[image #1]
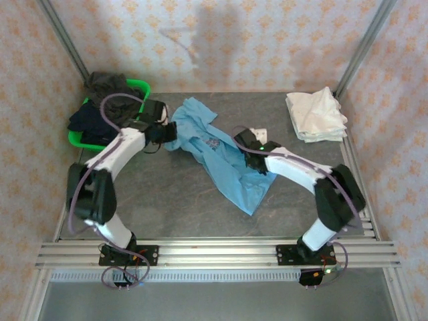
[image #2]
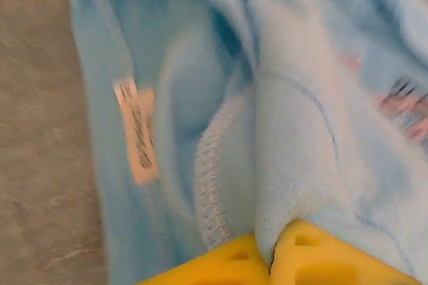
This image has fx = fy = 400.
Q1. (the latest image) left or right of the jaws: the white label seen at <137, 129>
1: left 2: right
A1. 1

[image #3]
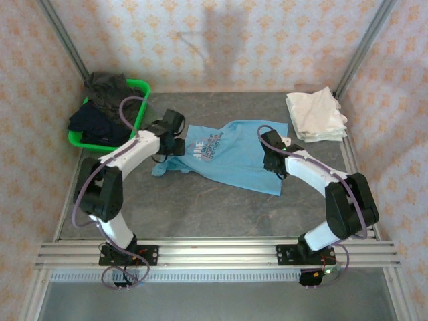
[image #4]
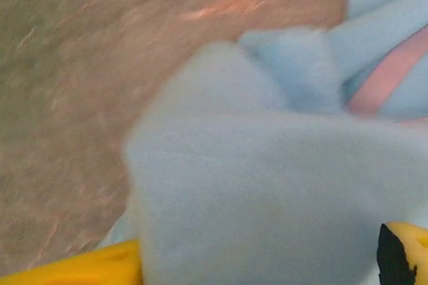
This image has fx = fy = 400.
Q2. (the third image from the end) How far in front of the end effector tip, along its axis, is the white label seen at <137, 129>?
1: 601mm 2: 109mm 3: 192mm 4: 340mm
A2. 2

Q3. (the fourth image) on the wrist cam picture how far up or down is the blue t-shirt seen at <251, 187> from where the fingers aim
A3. Up 13mm

